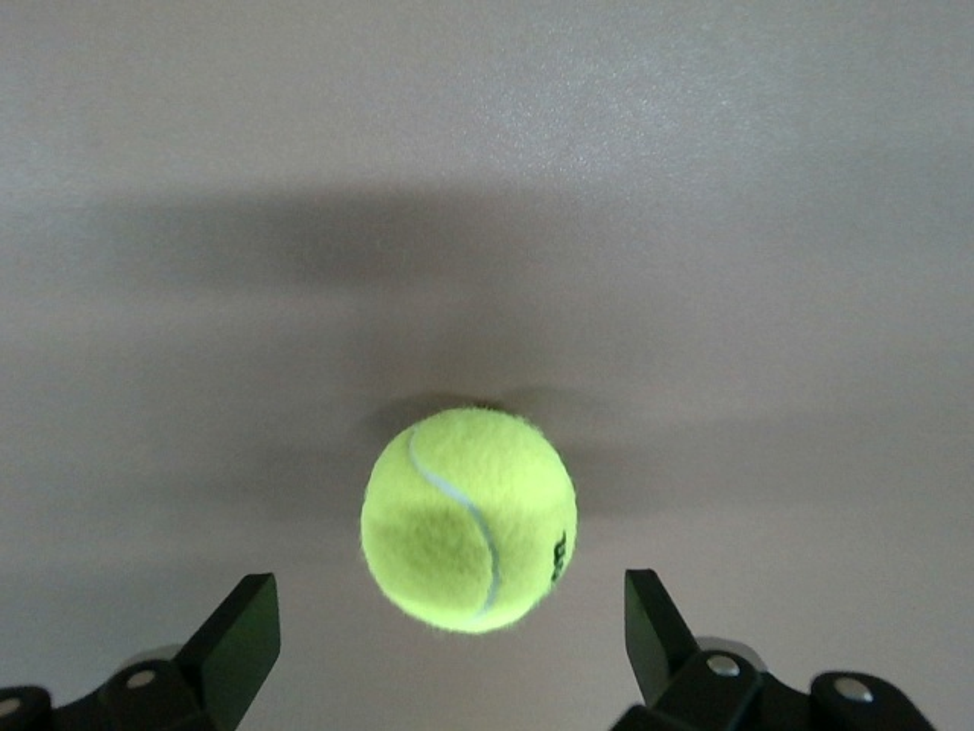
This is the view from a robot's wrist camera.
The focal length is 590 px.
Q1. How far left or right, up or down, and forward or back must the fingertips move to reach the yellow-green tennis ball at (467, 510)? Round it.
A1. Right: 0 centimeters, up: 2 centimeters, forward: 0 centimeters.

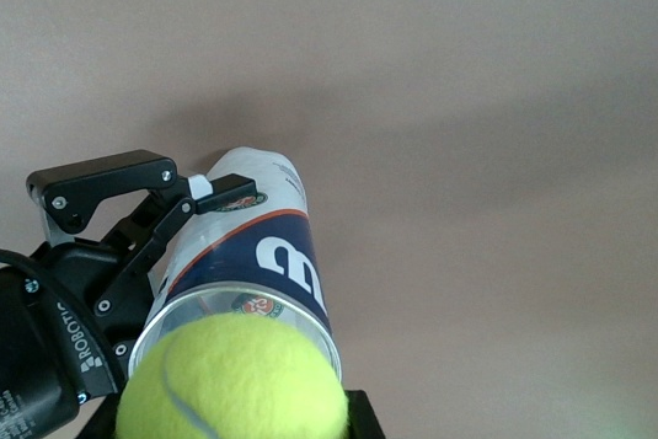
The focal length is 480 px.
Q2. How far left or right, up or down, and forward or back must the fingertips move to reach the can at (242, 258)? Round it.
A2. Right: 0 centimeters, up: 5 centimeters, forward: 1 centimeter.

